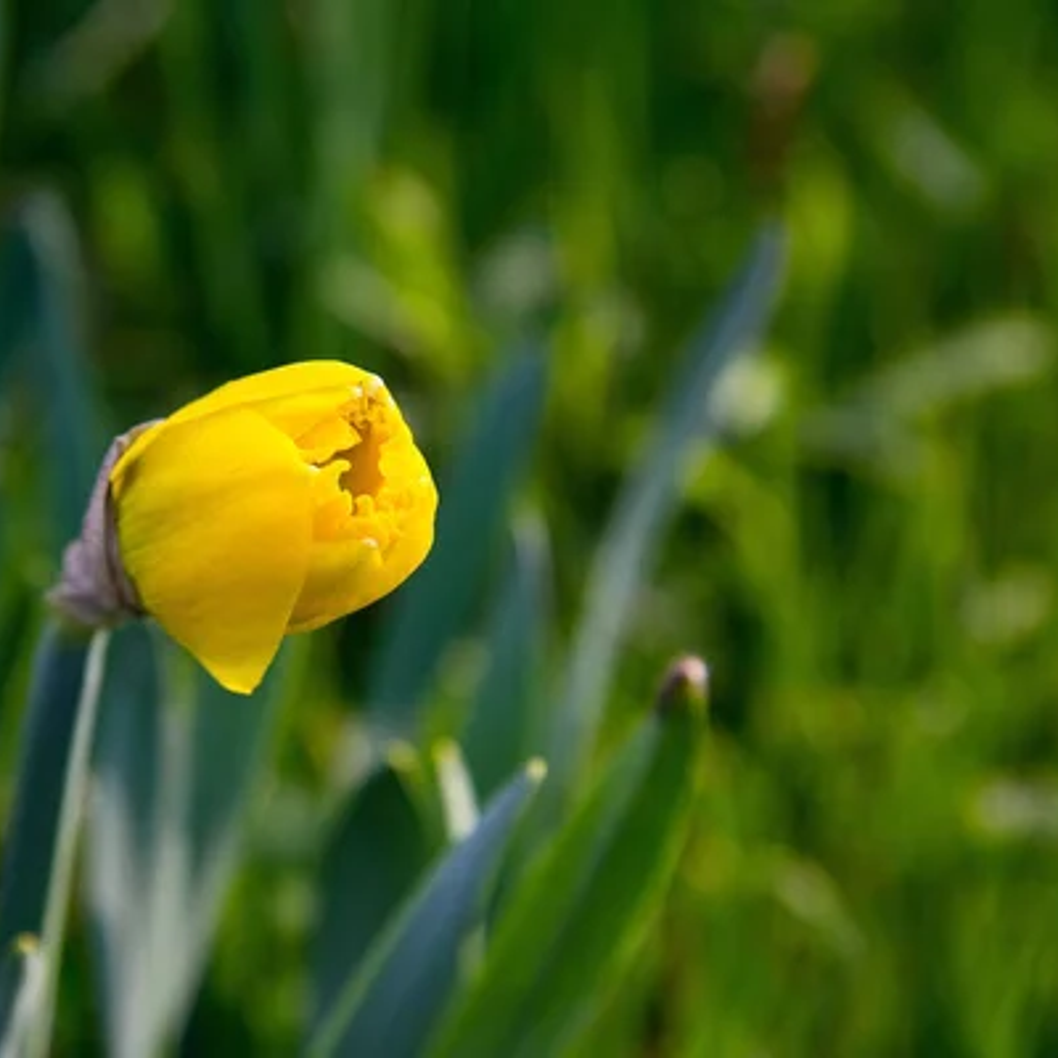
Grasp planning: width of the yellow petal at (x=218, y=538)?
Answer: 2.5 cm
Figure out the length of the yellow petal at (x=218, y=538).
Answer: 3.6 cm
